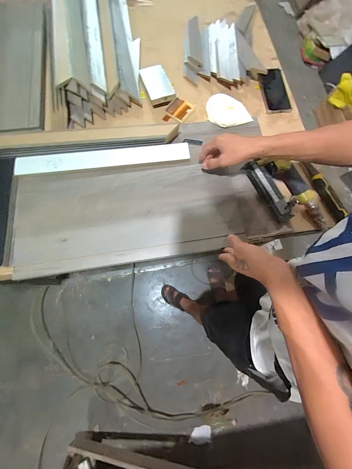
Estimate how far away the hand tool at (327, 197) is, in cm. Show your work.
Edges: (314, 174), (342, 219)
Real size across the view: about 13.6 cm
Apparent size = sqrt((342 - 314)^2 + (219 - 174)^2) = 53 px
Focal length: about 190 px
Distance = focal length * real size / apparent size = 190 * 13.6 / 53 = 48.8 cm
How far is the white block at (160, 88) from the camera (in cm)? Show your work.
Edges: (150, 66), (166, 104)
Real size across the view: about 12.8 cm
Apparent size = sqrt((166 - 150)^2 + (104 - 66)^2) = 41 px
Distance = focal length * real size / apparent size = 190 * 12.8 / 41 = 59.3 cm
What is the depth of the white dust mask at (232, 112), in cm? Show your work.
Edges: (207, 118), (252, 118)
Real size across the view: about 13.7 cm
Apparent size = 252 - 207 = 45 px
Distance = focal length * real size / apparent size = 190 * 13.7 / 45 = 57.8 cm
